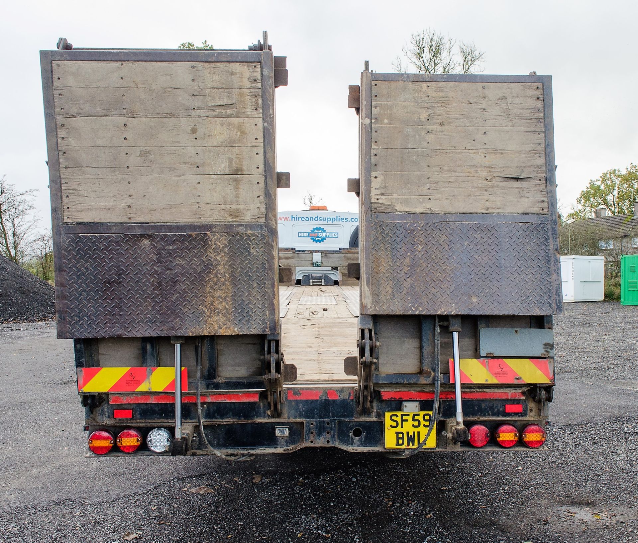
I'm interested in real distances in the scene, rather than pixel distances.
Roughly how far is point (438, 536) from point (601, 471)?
194cm

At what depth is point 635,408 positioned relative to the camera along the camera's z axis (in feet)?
17.8

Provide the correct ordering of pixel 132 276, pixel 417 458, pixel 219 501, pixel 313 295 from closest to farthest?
1. pixel 132 276
2. pixel 219 501
3. pixel 417 458
4. pixel 313 295

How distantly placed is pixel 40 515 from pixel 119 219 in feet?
7.73

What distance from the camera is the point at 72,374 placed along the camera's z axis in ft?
25.8

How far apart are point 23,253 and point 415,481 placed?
28.5 m

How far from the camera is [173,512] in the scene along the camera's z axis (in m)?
3.19

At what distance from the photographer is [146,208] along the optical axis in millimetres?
2621

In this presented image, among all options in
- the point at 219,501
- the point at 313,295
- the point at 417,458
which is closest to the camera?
the point at 219,501

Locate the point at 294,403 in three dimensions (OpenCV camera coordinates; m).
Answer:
(-0.16, 0.86, 2.80)

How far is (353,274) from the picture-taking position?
299cm

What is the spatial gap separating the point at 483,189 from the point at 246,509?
2826 mm

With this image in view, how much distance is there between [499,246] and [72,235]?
2.62 metres

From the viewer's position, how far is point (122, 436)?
275 centimetres

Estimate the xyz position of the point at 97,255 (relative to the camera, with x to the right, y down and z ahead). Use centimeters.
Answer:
(-134, -10, 259)

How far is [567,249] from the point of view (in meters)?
26.0

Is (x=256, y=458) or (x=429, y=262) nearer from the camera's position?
(x=429, y=262)

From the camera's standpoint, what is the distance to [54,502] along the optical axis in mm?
3381

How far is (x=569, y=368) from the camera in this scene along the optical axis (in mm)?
7723

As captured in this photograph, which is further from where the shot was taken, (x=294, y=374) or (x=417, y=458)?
(x=417, y=458)

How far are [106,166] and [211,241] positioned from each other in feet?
2.54

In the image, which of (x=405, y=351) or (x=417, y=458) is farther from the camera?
(x=417, y=458)

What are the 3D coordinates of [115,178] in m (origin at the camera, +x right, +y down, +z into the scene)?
(-1.23, -0.56, 2.61)
